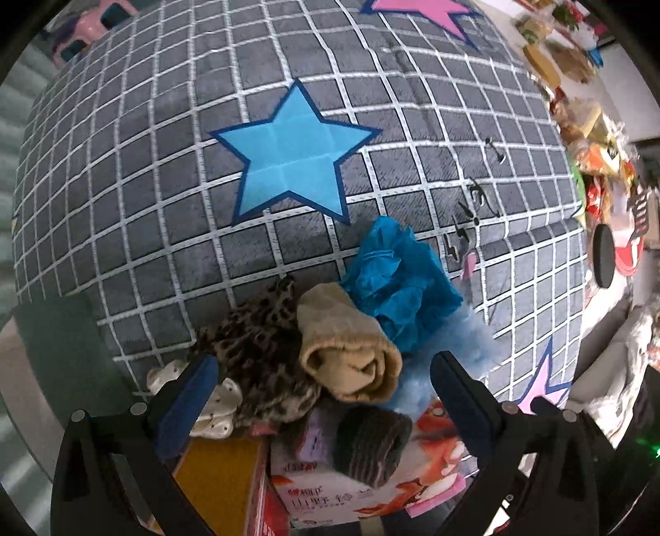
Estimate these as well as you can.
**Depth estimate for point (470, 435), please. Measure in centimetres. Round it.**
~7 centimetres.

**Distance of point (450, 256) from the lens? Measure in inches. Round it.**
~8 inches.

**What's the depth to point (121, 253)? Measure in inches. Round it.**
~7 inches.

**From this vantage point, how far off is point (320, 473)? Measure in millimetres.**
~138 millimetres.

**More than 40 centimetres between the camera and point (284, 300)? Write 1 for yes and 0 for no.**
0

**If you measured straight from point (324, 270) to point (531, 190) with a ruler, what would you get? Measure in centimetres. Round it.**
~24 centimetres.

